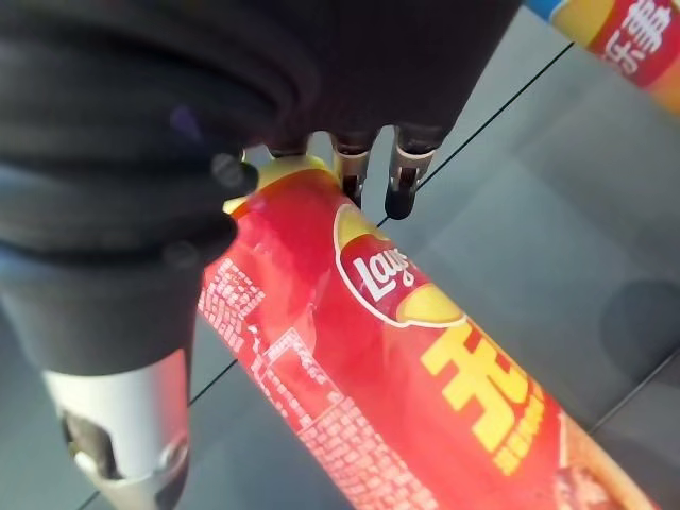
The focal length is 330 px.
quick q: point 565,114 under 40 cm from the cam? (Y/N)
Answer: Y
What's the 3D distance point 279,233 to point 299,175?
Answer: 2.1 cm
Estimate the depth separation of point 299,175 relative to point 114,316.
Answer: 5.1 cm
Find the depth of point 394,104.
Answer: 7.9 cm
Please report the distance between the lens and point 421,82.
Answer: 7.3 cm
